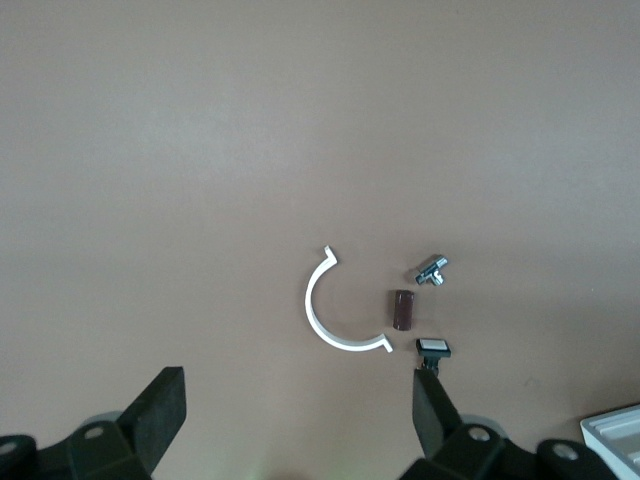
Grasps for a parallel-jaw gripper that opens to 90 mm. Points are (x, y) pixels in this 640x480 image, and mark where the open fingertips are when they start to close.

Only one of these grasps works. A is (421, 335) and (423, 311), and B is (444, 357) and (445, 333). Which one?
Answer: B

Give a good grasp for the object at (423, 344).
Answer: [[430, 366], [431, 333]]

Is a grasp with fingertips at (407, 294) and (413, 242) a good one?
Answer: No

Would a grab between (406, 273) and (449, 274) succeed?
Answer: Yes

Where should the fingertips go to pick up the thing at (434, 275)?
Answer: [[412, 286], [446, 250]]

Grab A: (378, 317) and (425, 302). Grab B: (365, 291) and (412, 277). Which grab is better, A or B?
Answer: A

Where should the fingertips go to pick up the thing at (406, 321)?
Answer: [[387, 307], [416, 309]]

